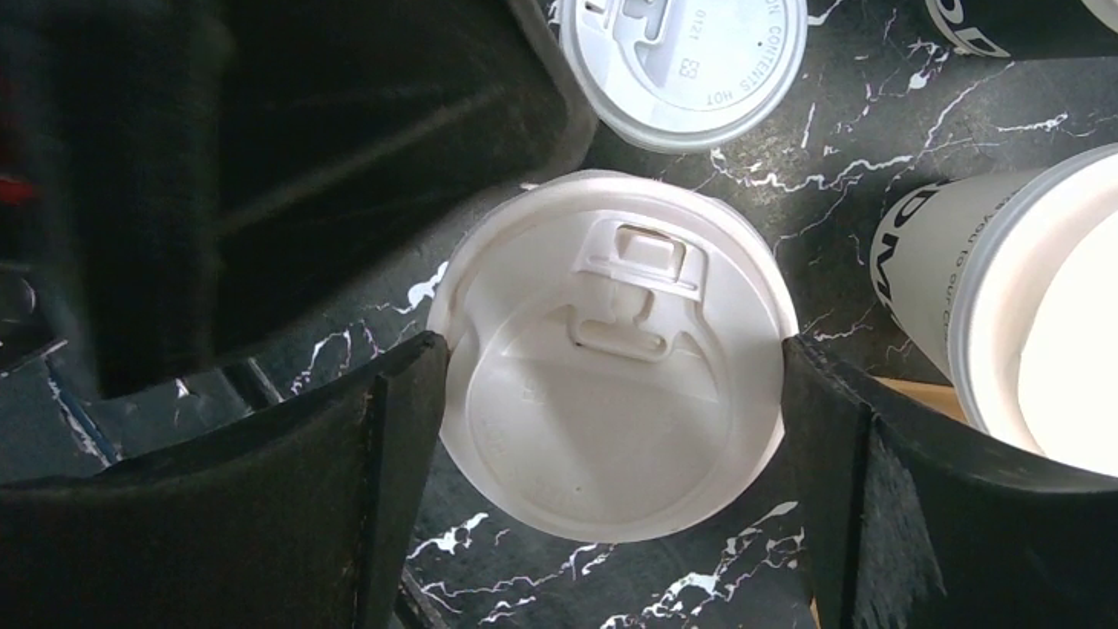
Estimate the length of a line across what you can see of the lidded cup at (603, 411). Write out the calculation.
Real span ≈ 8.4 cm
Edges: (597, 540), (615, 173)
Apparent span = √((615 - 597)² + (540 - 173)²) = 367 px
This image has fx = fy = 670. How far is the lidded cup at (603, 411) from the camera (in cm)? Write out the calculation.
Depth = focal length × real span / apparent span = 670 × 8.4 / 367 = 15.3 cm
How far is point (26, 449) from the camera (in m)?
0.271
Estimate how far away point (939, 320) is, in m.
0.181
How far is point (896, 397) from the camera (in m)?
0.103
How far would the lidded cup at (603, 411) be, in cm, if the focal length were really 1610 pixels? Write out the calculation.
Depth = focal length × real span / apparent span = 1610 × 8.4 / 367 = 36.9 cm
